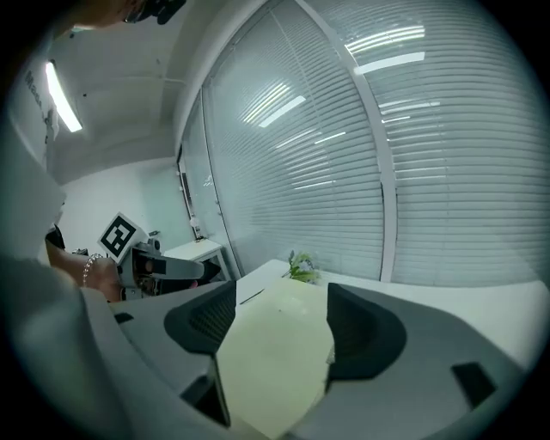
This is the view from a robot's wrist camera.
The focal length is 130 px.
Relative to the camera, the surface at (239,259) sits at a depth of 105.0 cm.
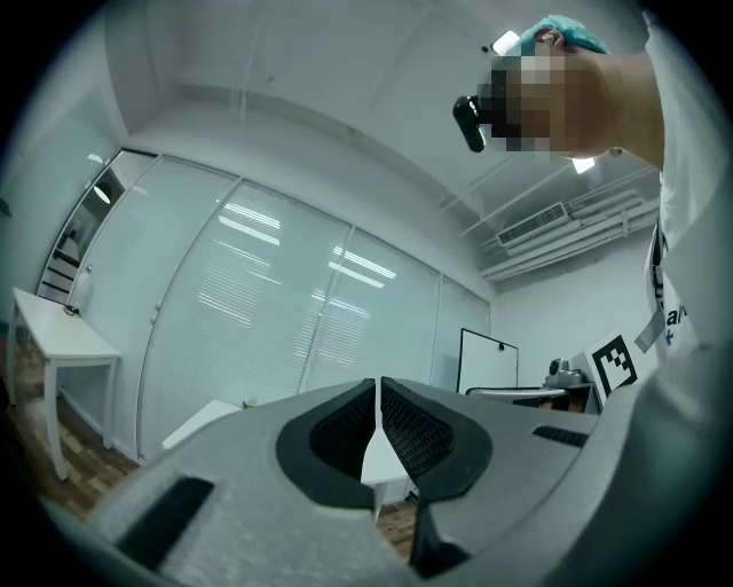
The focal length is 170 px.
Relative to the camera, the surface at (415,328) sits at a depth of 151.5 cm.
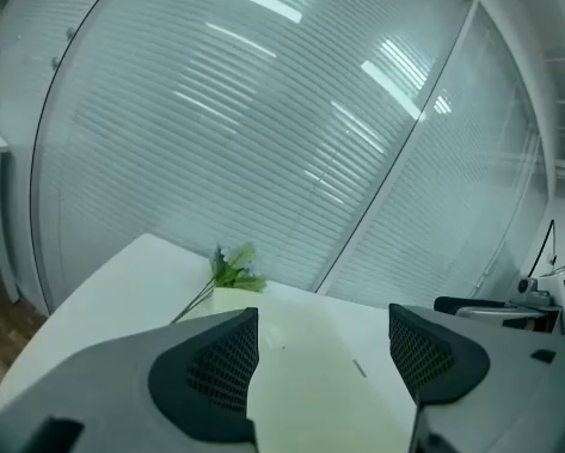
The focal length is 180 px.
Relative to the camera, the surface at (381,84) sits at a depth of 36.6 cm.
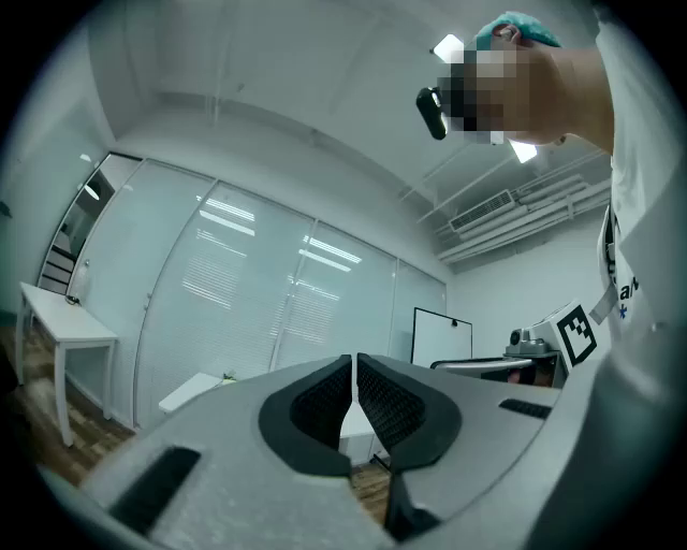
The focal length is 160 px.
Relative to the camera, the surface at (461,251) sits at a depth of 211.5 cm.
